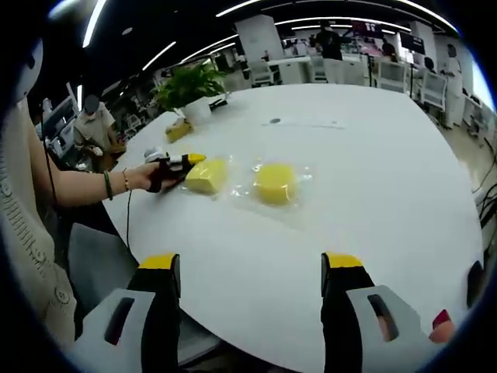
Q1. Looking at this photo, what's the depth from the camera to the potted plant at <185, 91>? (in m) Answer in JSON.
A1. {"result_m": 0.620}

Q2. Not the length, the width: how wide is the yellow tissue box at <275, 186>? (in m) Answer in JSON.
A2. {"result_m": 0.077}

